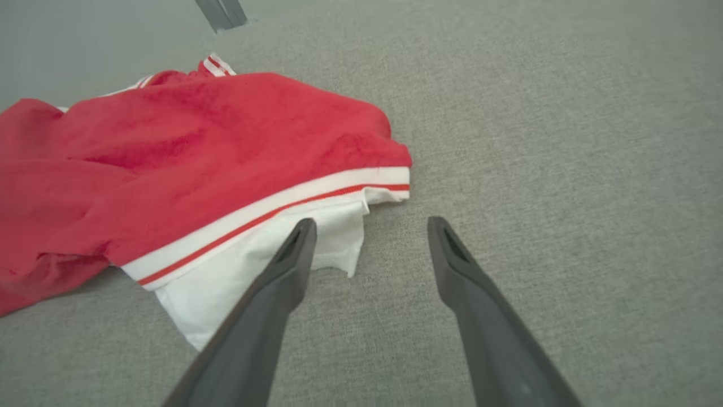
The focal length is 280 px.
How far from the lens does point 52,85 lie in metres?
0.602

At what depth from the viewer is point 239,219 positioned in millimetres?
154

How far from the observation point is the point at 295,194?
15.5cm

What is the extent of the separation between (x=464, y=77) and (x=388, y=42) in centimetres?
7.7

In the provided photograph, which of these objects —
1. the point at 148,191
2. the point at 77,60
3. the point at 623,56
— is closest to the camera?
the point at 148,191

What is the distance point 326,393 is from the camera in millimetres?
133

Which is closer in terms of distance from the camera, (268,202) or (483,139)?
(268,202)

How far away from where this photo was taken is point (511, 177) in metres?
0.162

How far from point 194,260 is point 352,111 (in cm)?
12.3

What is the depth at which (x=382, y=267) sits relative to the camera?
151 millimetres

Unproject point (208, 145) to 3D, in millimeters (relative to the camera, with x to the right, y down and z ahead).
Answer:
(-104, -39, 188)

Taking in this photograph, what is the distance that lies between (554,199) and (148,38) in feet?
2.515

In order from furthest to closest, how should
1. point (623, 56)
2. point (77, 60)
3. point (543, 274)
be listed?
point (77, 60)
point (623, 56)
point (543, 274)

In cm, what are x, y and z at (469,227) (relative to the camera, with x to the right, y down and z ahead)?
(6.0, 1.3, 15.3)

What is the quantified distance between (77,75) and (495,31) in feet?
2.798

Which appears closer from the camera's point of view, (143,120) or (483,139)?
(483,139)

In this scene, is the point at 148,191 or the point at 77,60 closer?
the point at 148,191

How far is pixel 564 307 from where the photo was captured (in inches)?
5.15

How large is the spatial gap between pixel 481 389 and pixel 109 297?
21.5 centimetres

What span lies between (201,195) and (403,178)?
0.117 m

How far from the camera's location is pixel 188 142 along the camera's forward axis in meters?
0.192

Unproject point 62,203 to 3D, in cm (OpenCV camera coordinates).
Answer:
(-17.5, 0.0, 15.6)

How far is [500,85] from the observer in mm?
194
